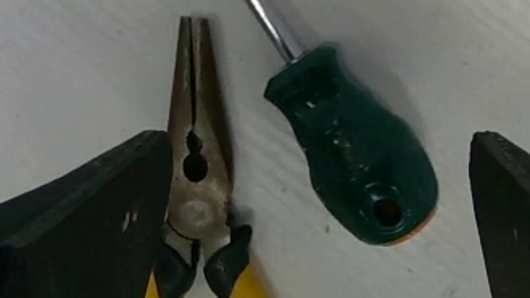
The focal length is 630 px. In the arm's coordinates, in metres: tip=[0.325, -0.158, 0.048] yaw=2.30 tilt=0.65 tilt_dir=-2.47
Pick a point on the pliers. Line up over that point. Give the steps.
Pliers: at (200, 140)
Going straight down, the gripper lands at: (317, 113)
Gap right in the image ≈ -0.035 m
Gap up in the image ≈ -0.012 m
Image right, in the arm's axes = (cos(yaw), sin(yaw)) = (cos(2.30), sin(2.30)) = (-0.666, 0.746)
Image up, in the arm's axes = (-sin(yaw), cos(yaw)) = (-0.746, -0.666)
Move = gap right × image right + gap up × image up = -0.035 × (-0.666, 0.746) + (-0.012) × (-0.746, -0.666) = (0.032, -0.018) m
Target = tip + move = (0.325, -0.158) + (0.032, -0.018) = (0.357, -0.176) m
Distance to move = √(0.032² + (-0.018)²) = 0.037 m
Lined up before moving (within 0.02 m)? 0.037 ≥ 0.02, so no
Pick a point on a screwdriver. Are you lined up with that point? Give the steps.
Screwdriver: at (372, 176)
Going straight down, the gripper lands at: (317, 113)
Gap right in the image ≈ 0.015 m
Gap up in the image ≈ -0.016 m
Image right, in the arm's axes = (cos(yaw), sin(yaw)) = (cos(2.30), sin(2.30)) = (-0.666, 0.746)
Image up, in the arm's axes = (-sin(yaw), cos(yaw)) = (-0.746, -0.666)
Move = gap right × image right + gap up × image up = 0.015 × (-0.666, 0.746) + (-0.016) × (-0.746, -0.666) = (0.002, 0.022) m
Target = tip + move = (0.325, -0.158) + (0.002, 0.022) = (0.327, -0.136) m
Distance to move = √(0.002² + 0.022²) = 0.022 m
Lined up (within 0.02 m)? 0.022 ≥ 0.02, so no
